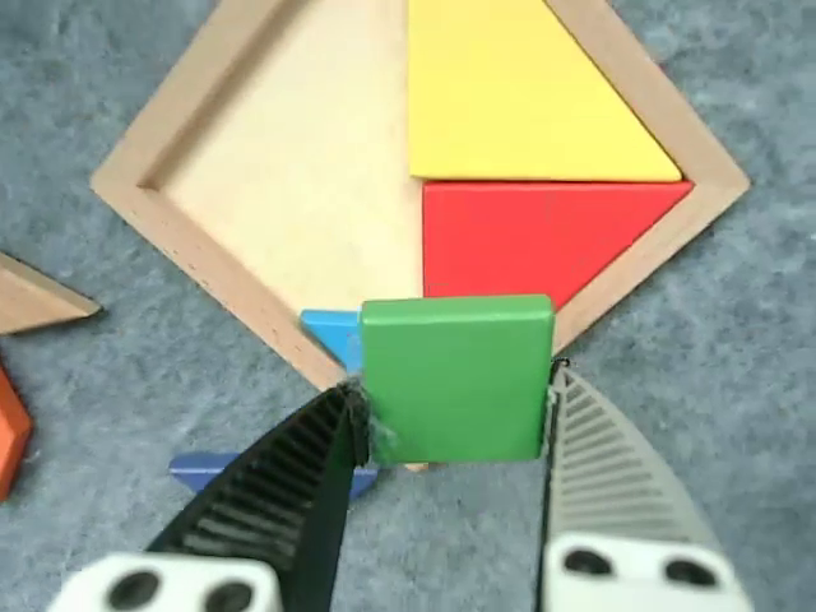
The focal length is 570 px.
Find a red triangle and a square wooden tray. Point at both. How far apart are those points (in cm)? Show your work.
Red triangle: pixel (536, 244), depth ≈ 15.1 cm
Square wooden tray: pixel (191, 244), depth ≈ 15.6 cm
Difference in the image plane ≈ 9.2 cm
Depth difference = 15.6 - 15.1 = 0.5 cm
Straight-line distance = √(difference in the image plane² + depth difference²) = √(9.2² + 0.5²) = 9.2 cm
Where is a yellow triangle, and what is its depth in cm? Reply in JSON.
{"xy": [523, 88], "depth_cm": 13.9}
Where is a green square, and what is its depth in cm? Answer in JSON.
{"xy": [458, 370], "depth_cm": 11.6}
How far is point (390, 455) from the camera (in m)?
0.126
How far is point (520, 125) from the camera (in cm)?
14.2
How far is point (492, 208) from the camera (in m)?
0.148
